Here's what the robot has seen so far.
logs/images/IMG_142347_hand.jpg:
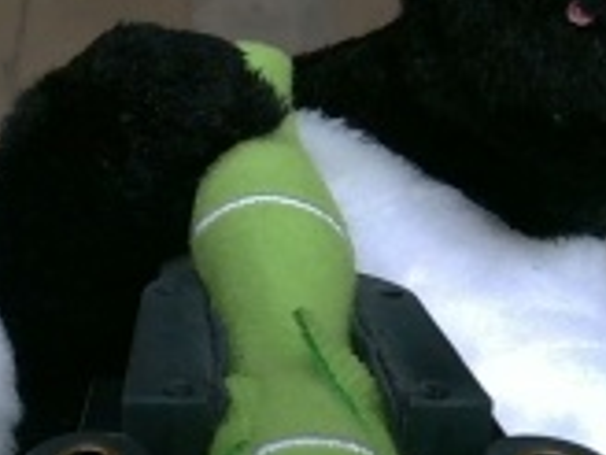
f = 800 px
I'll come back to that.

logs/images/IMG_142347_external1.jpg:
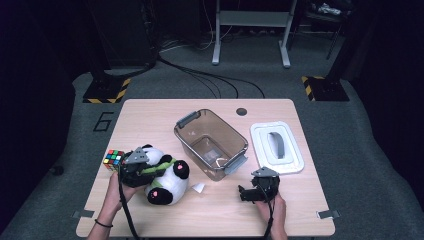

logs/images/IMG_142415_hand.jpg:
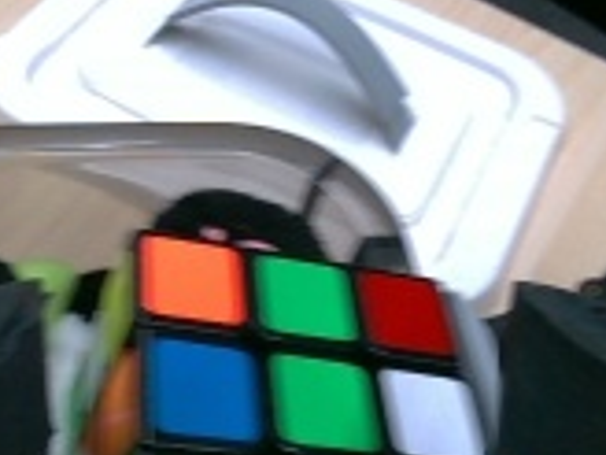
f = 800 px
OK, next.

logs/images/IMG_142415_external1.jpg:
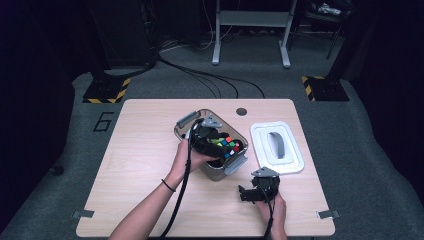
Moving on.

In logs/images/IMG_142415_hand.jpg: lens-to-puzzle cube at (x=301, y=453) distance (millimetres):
116
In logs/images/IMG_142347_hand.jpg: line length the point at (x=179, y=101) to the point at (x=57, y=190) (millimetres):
25
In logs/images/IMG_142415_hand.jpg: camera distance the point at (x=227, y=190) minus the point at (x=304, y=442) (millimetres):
65
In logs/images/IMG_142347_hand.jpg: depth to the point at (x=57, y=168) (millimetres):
128
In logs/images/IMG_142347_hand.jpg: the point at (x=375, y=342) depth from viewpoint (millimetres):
94
